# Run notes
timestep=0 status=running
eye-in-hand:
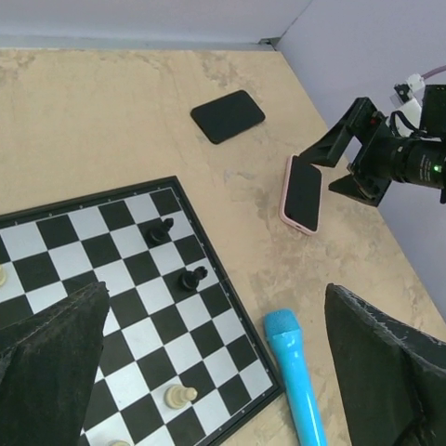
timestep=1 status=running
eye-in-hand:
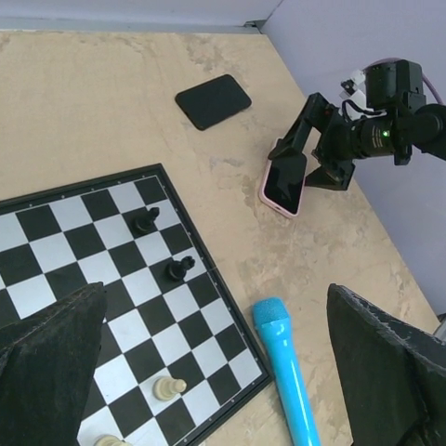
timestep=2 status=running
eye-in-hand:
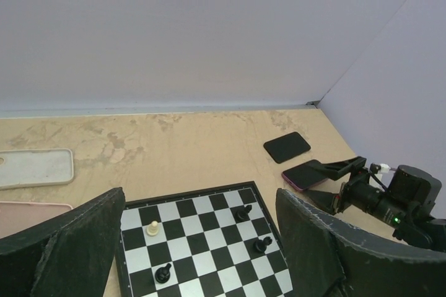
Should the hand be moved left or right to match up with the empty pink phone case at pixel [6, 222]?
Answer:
left
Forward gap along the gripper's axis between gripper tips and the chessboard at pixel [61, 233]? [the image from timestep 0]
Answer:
approx. 202 millimeters
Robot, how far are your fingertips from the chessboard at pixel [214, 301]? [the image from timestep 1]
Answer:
approx. 355 millimeters
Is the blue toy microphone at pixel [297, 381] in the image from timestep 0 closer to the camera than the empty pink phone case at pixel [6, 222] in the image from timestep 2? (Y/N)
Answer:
N
